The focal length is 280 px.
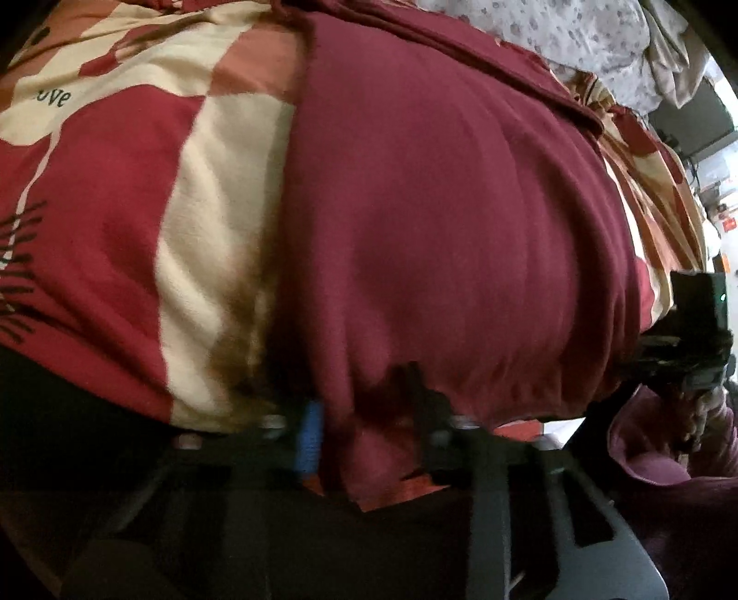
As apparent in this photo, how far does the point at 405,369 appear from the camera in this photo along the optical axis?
11.9cm

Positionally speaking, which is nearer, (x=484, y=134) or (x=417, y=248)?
(x=417, y=248)

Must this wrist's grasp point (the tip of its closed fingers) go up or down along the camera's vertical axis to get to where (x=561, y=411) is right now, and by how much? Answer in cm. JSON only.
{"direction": "down", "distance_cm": 4.5}

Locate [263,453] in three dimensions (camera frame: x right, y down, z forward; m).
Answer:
(-0.026, 0.039, 0.063)

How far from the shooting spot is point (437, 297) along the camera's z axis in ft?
0.386

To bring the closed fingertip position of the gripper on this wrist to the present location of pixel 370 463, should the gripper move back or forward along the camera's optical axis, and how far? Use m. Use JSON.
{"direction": "back", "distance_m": 0.029}

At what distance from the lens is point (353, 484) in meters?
0.098

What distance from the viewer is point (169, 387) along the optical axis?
0.090 metres

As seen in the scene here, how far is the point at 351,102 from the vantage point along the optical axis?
11.7 cm

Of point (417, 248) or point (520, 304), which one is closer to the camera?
point (417, 248)

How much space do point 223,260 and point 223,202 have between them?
2.6cm

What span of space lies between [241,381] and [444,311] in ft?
0.301

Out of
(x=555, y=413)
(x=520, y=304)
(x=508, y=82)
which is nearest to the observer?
(x=520, y=304)

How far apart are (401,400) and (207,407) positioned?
8.3cm

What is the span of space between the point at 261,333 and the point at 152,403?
0.193 ft

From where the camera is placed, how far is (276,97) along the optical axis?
119mm

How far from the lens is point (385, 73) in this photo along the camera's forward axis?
131mm

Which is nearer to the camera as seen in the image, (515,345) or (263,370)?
(263,370)

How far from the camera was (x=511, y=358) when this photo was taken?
0.463 feet

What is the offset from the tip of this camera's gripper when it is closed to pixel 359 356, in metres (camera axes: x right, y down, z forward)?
(-0.002, -0.013, -0.019)

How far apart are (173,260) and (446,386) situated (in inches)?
5.40

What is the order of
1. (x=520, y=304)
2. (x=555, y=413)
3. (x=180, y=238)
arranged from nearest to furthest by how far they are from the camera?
(x=180, y=238), (x=520, y=304), (x=555, y=413)

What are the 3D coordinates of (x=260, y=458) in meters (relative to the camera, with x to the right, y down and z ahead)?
(-0.026, 0.039, 0.060)

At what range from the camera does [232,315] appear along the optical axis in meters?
0.105

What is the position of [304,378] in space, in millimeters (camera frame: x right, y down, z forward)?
(-25, 31, 111)

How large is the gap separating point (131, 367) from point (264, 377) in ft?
0.192

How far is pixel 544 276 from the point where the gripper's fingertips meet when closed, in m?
0.118
